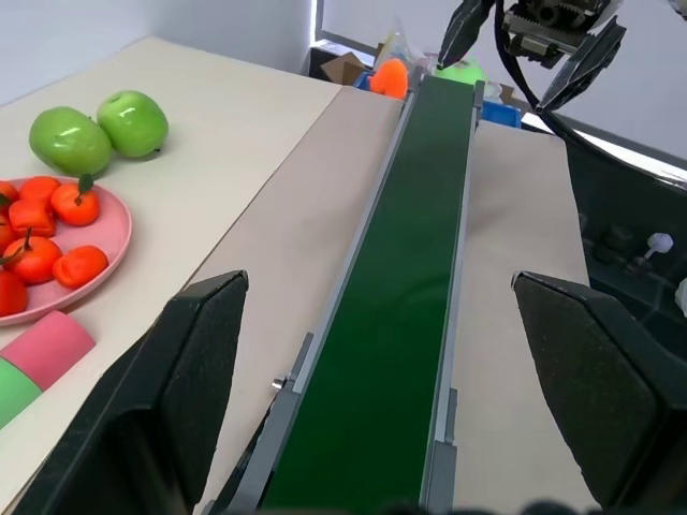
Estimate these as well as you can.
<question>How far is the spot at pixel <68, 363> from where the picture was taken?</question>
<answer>Close to 311 millimetres.</answer>
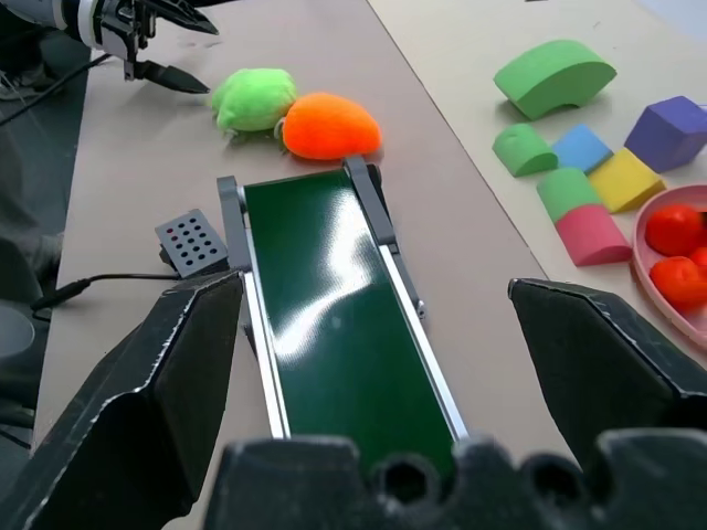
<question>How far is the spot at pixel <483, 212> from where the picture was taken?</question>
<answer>Close to 409 millimetres.</answer>
